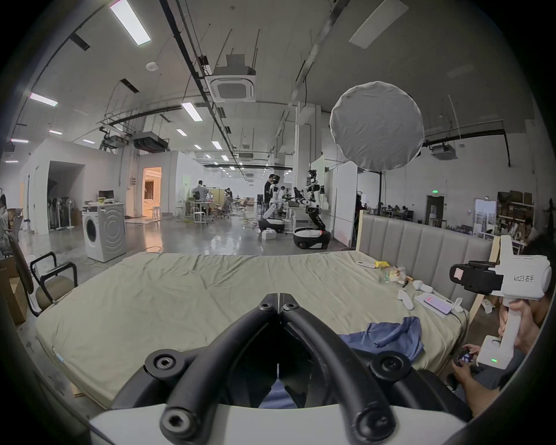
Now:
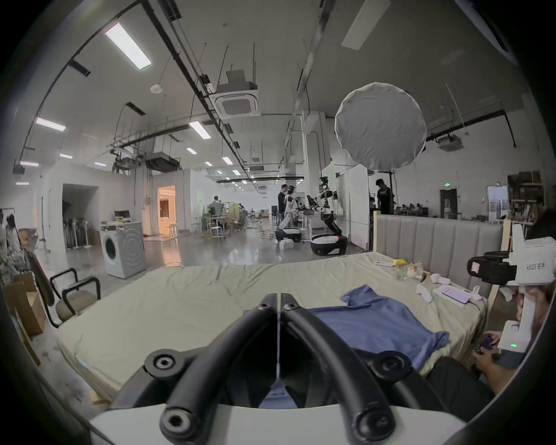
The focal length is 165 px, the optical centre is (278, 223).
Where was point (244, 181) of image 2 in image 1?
[232, 167]
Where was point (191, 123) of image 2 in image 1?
[184, 104]
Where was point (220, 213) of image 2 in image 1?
[205, 198]
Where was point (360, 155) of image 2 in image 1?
[352, 152]
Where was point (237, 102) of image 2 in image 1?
[233, 87]
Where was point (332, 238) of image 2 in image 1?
[315, 232]
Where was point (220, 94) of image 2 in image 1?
[217, 77]
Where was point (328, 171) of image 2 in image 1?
[317, 165]
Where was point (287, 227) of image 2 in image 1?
[271, 217]
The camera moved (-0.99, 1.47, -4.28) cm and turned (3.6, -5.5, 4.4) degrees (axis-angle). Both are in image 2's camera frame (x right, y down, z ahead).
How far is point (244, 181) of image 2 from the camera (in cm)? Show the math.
In image 1: (232, 167)
Lens distortion: small
With the camera's turn undone = (232, 167) rotated by (-3.6, 5.5, -4.4) degrees = (246, 182)
Parallax in x = 246 - 244 = 2 px, too small to triangulate
Estimated depth ≈ 774.4 cm
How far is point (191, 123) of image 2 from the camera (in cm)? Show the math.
In image 1: (184, 104)
Lens distortion: too large to triangulate
Estimated depth ≈ 355.7 cm
